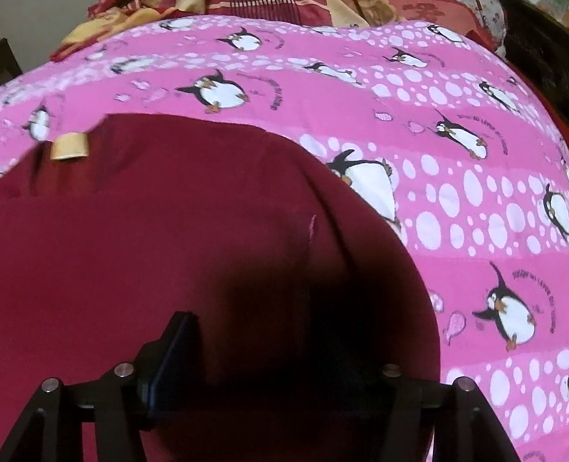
Which has the larger depth value, the spot at (468, 135) or the spot at (226, 377)? Reply in plain English.
Ranking the spot at (468, 135) and the spot at (226, 377) by depth, the farther comes out as the spot at (468, 135).
What distance separates the spot at (468, 187) from the camera, in cm? Reply in plain English.
The depth at the spot at (468, 187) is 15.8 cm.
In this image, which is closer: the spot at (126, 218) or the spot at (347, 153)? Reply in plain English.
Of the spot at (126, 218) and the spot at (347, 153), the lower depth value goes to the spot at (126, 218).
Give the depth of the spot at (337, 375) relative to the camera. Report lengths in cm. Reply in plain English.
From where the picture was taken, the spot at (337, 375) is about 8.2 cm away.
